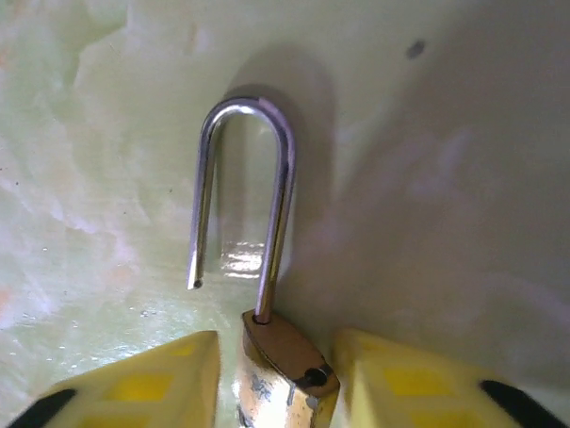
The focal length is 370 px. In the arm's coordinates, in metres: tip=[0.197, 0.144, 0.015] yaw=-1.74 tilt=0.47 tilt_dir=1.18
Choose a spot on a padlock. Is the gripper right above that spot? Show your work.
Padlock: at (268, 367)
Going straight down, the gripper lands at: (278, 346)
Gap right in the picture ~ 0.003 m
Gap up in the picture ~ 0.002 m
Picture right, in the arm's axes = (cos(yaw), sin(yaw)) = (cos(-1.74), sin(-1.74)) = (-0.168, -0.986)
Picture up, in the arm's axes = (-sin(yaw), cos(yaw)) = (0.986, -0.168)
Move = gap right * picture right + gap up * picture up = 0.003 * (-0.168, -0.986) + 0.002 * (0.986, -0.168) = (0.001, -0.003) m
Goal = tip + move = (0.197, 0.144) + (0.001, -0.003) = (0.198, 0.141) m
Distance to move = sqrt(0.001**2 + (-0.003)**2) = 0.003 m
Lined up (within 0.02 m)? 0.003 < 0.02, so yes
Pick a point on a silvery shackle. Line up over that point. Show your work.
Silvery shackle: at (287, 164)
Going straight down, the gripper lands at: (278, 346)
Gap right in the picture ~ 0.002 m
Gap up in the picture ~ 0.047 m
Picture right, in the arm's axes = (cos(yaw), sin(yaw)) = (cos(-1.74), sin(-1.74)) = (-0.168, -0.986)
Picture up, in the arm's axes = (-sin(yaw), cos(yaw)) = (0.986, -0.168)
Move = gap right * picture right + gap up * picture up = 0.002 * (-0.168, -0.986) + 0.047 * (0.986, -0.168) = (0.046, -0.010) m
Goal = tip + move = (0.197, 0.144) + (0.046, -0.010) = (0.243, 0.134) m
Distance to move = sqrt(0.046**2 + (-0.010)**2) = 0.047 m
Lined up to begin with (within 0.02 m)? 0.047 >= 0.02, so no
